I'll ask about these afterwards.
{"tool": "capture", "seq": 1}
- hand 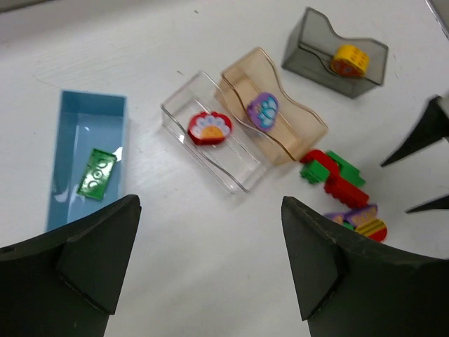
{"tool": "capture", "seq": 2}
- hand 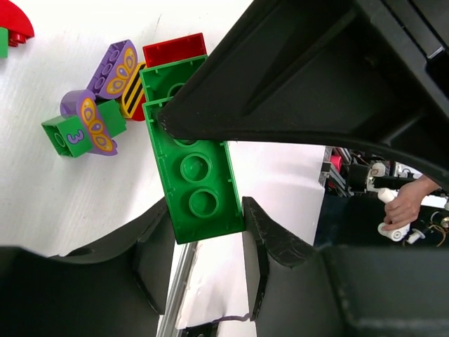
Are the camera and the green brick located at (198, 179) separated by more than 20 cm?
no
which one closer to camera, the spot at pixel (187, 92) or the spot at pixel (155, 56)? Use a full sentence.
Comparing how far the spot at pixel (187, 92) and the spot at pixel (155, 56) are from the camera, the nearer is the spot at pixel (187, 92).
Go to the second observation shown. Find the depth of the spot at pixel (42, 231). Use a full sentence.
The distance from the camera to the spot at pixel (42, 231) is 24.7 cm.
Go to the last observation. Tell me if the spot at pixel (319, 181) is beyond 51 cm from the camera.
yes
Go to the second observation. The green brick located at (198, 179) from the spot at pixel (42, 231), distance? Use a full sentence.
Taking depth into account, the green brick located at (198, 179) and the spot at pixel (42, 231) are 20.3 cm apart.
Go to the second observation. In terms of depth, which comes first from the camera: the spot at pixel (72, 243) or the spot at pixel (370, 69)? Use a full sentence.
Of the spot at pixel (72, 243) and the spot at pixel (370, 69), the shallower in depth is the spot at pixel (370, 69).
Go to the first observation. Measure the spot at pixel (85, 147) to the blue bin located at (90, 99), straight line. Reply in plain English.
Straight-line distance, the spot at pixel (85, 147) to the blue bin located at (90, 99): 7.1 cm.
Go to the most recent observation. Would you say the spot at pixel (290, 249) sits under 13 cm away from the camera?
yes
